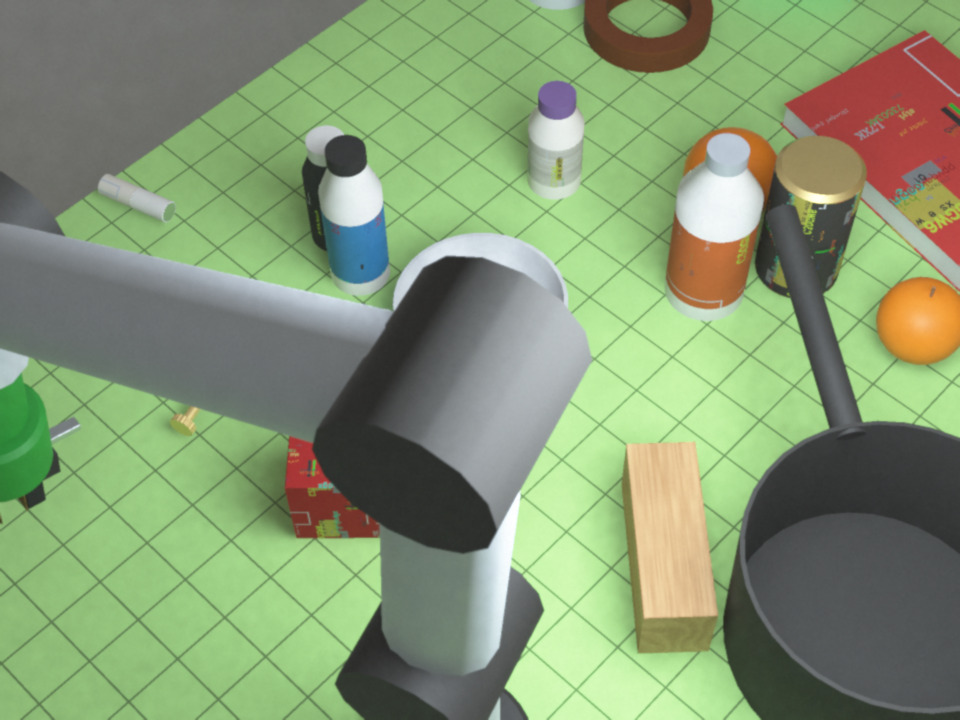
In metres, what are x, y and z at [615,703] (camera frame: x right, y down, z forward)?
(0.089, 0.226, 1.007)

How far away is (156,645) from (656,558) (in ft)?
1.123

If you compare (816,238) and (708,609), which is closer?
(708,609)

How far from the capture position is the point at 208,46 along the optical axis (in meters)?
2.301

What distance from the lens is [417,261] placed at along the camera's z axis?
1173mm

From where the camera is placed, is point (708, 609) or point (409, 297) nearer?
point (409, 297)

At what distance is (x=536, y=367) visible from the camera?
0.598 metres

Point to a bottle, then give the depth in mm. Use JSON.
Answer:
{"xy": [353, 218], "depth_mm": 1127}

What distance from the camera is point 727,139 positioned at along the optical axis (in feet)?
3.531

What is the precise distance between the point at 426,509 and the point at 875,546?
555 millimetres

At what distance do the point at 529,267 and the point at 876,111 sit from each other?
33.5cm

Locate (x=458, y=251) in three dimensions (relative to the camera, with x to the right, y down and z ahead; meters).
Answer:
(-0.017, -0.084, 1.190)

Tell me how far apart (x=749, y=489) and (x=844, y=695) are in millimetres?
233

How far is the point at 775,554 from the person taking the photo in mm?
1064

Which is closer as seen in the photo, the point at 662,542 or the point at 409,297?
the point at 409,297

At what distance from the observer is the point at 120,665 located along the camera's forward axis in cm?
102.7

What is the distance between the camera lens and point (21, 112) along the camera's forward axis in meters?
2.228

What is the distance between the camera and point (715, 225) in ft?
3.586
